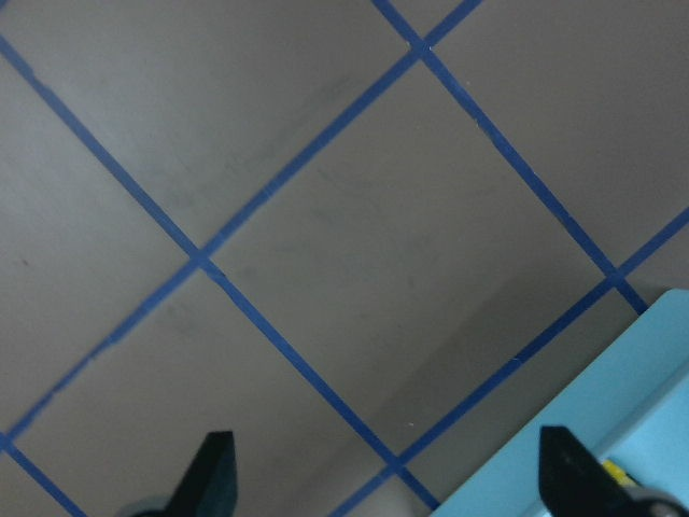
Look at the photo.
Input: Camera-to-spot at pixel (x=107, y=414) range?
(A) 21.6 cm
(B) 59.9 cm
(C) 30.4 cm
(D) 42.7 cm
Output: (D) 42.7 cm
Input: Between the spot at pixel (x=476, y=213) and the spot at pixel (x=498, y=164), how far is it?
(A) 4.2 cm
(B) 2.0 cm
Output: (A) 4.2 cm
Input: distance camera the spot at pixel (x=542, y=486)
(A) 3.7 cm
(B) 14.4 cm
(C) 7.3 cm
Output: (B) 14.4 cm
